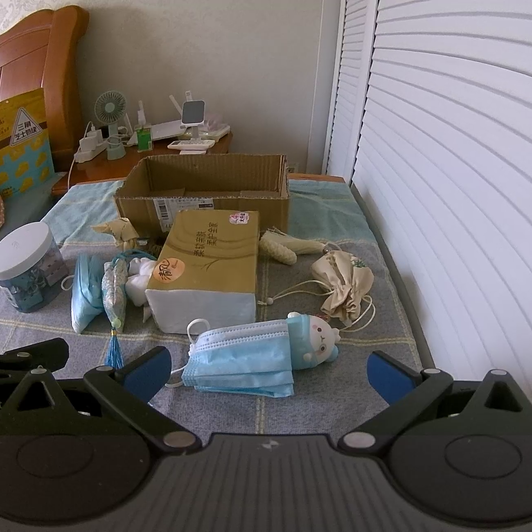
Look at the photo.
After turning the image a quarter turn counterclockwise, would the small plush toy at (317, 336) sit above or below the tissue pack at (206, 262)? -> above
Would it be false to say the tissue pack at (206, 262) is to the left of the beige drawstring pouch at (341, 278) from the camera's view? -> no
